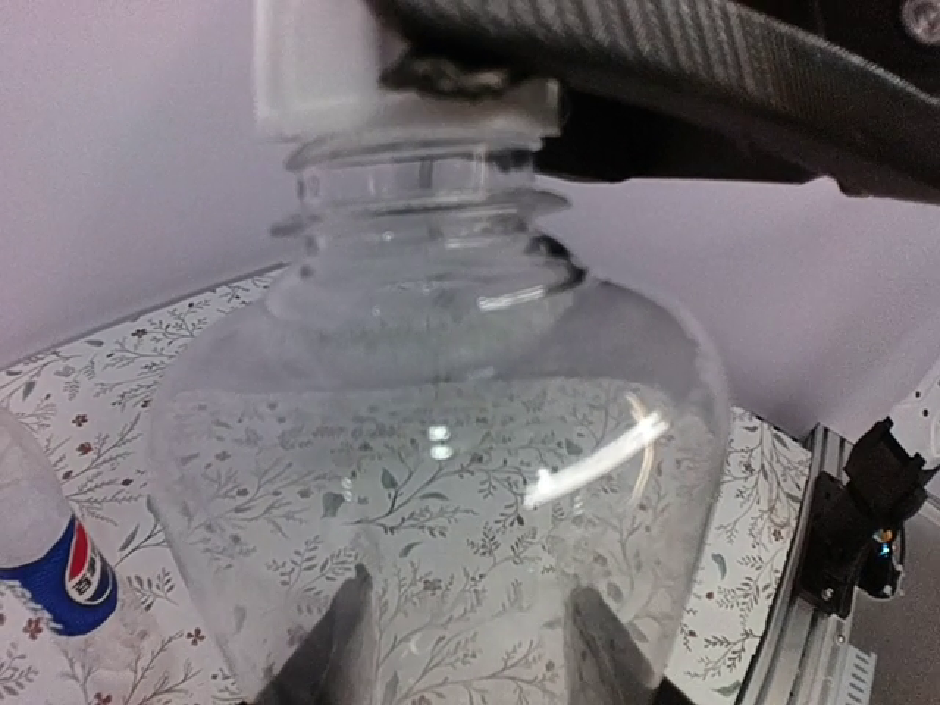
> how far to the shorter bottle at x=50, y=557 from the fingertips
Around 20.2 cm, I'd say.
